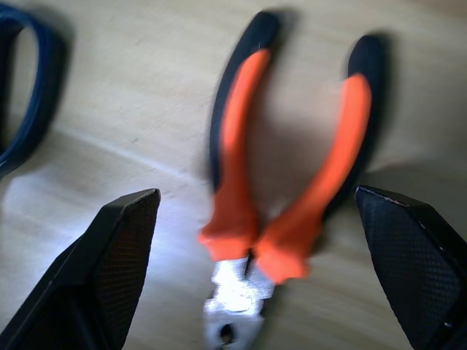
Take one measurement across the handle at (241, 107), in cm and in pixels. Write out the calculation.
Real span ≈ 9.1 cm
Endpoints: (225, 259), (250, 23)
Apparent span = √((250 − 225)² + (259 − 23)²) = 237 px
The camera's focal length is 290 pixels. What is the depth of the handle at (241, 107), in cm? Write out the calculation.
Distance = focal length × real span ÷ apparent span = 290 × 9.1 ÷ 237 = 11.1 cm
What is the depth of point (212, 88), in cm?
11.7
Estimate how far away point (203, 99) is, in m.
0.118
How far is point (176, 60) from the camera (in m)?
0.119
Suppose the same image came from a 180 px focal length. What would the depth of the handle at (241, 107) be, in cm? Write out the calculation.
Distance = focal length × real span ÷ apparent span = 180 × 9.1 ÷ 237 = 6.9 cm
